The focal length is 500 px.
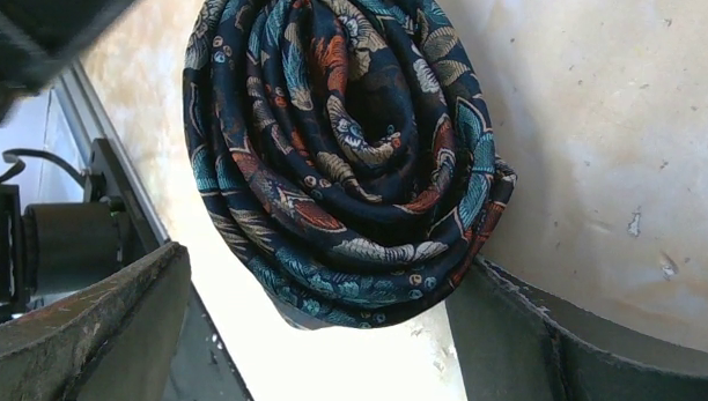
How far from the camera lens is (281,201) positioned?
109mm

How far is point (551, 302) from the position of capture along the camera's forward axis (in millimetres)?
101

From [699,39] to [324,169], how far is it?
0.08 meters

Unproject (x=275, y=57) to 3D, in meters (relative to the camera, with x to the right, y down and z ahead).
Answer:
(-0.019, -0.034, 0.118)

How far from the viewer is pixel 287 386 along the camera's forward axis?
0.732 feet

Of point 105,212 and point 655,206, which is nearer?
point 655,206

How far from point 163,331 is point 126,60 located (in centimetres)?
31.0

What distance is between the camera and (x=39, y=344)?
73 millimetres

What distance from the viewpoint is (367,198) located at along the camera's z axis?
0.367 feet

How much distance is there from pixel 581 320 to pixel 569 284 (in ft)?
0.12

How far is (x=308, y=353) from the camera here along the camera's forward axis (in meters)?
0.21

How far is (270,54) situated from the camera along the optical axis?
11.7 cm

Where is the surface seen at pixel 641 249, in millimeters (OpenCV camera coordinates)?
(64, 11, 115)

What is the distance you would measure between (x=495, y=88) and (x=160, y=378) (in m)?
0.12

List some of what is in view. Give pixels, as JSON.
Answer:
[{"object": "dark floral tie", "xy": [341, 135]}]

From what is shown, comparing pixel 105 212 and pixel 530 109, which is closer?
pixel 530 109

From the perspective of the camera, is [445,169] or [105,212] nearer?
[445,169]

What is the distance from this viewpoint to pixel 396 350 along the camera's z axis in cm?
17.3
